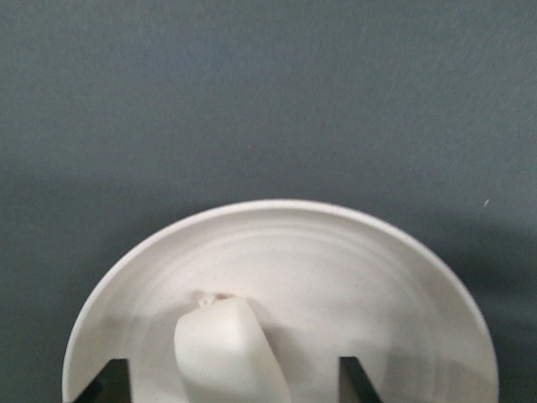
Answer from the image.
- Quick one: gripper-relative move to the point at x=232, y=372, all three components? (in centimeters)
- left 0.1 cm / up 1.0 cm / back 1.0 cm
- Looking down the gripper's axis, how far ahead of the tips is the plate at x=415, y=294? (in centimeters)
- ~1.8 cm
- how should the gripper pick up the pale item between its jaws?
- Close gently on its sides, in case it's soft, and avoid scraping the surface underneath.
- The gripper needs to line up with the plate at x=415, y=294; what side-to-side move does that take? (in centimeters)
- right 8.3 cm
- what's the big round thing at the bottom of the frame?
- a white plate or shallow bowl
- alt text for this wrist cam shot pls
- A robot gripper reaches over a smooth white object in a round white dish on a dark grey surface.
